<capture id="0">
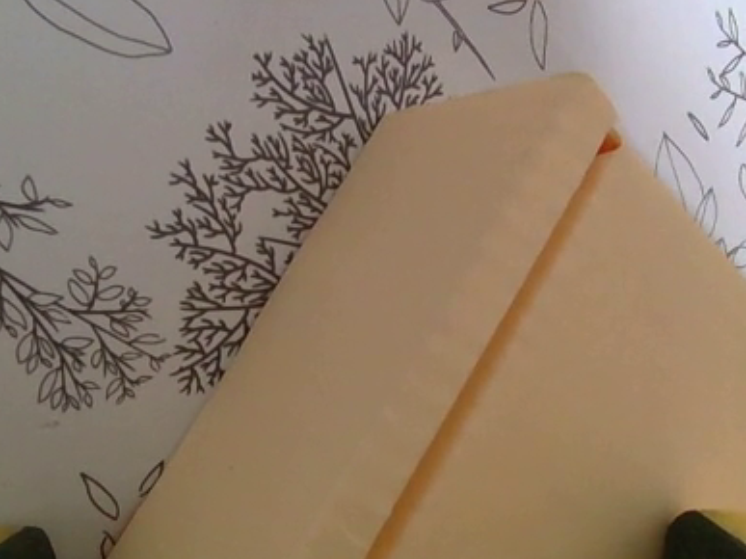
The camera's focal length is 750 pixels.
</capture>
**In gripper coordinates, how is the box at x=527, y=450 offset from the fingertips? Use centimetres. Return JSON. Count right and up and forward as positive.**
{"right_cm": 1.8, "up_cm": 2.1, "forward_cm": -0.6}

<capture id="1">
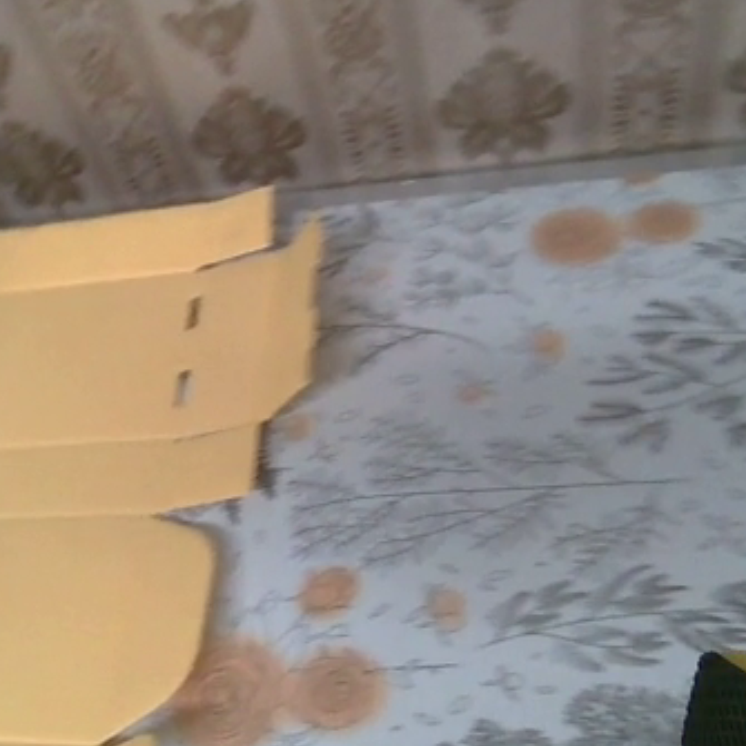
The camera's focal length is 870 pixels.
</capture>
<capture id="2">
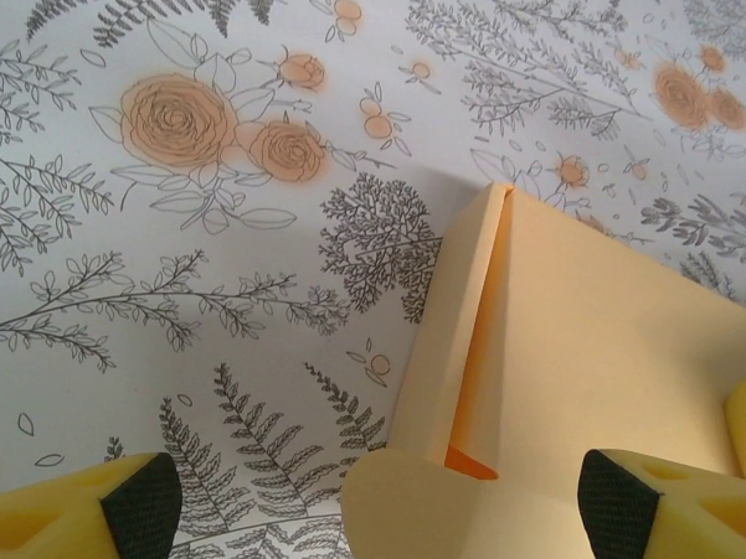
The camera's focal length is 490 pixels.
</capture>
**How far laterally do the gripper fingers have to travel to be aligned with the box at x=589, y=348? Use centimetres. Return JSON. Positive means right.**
{"right_cm": 6.8}

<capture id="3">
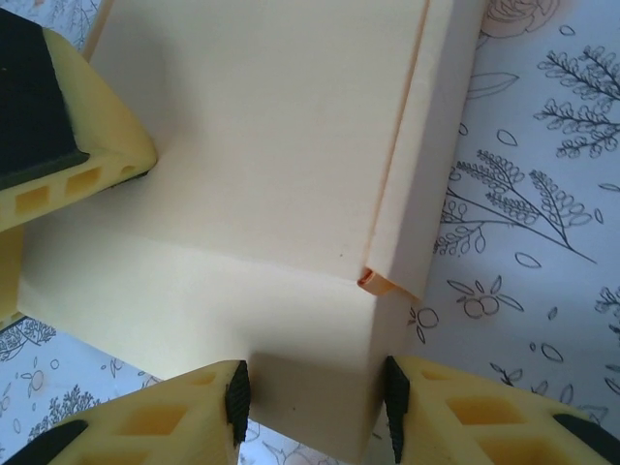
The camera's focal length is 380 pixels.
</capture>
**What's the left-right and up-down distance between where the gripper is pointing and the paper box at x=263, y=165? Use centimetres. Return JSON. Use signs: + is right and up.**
{"right_cm": -1.4, "up_cm": 4.5}

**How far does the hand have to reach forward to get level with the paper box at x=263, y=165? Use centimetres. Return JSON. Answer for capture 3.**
{"result_cm": 3.0}

